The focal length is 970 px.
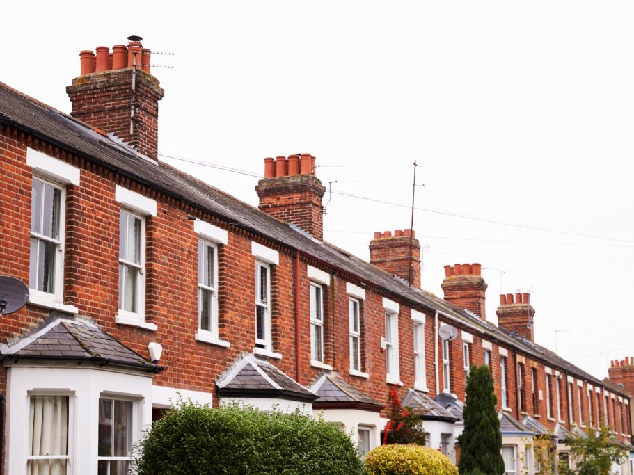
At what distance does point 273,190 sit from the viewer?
27.1 m

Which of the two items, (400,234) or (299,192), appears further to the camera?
(400,234)

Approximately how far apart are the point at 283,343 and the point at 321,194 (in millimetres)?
8514

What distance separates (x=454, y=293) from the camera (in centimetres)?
4154

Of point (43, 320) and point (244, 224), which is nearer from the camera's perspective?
point (43, 320)

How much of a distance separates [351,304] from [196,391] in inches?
305

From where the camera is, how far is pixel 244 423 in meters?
12.7

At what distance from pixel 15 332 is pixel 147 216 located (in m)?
3.97

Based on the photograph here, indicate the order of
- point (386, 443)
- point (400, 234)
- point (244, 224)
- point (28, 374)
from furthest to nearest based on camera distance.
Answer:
point (400, 234) → point (386, 443) → point (244, 224) → point (28, 374)

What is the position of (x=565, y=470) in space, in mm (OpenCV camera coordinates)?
(8706, 8170, 33847)

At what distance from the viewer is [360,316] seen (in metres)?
23.7

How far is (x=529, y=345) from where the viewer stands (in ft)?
146

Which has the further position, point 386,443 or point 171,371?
point 386,443

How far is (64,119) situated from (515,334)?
3316 cm

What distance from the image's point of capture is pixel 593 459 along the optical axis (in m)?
34.2

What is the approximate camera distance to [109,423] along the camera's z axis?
13322 millimetres

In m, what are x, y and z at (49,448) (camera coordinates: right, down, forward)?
(-3.42, 2.69, 12.35)

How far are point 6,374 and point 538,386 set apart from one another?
30.4 m

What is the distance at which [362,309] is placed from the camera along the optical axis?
77.8 feet

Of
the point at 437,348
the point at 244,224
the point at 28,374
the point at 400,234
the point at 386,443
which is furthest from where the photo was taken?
the point at 400,234

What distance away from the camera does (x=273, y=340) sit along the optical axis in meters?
19.3

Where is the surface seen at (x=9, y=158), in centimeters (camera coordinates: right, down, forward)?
(-407, -104, 1282)

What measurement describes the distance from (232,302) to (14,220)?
5.83 m
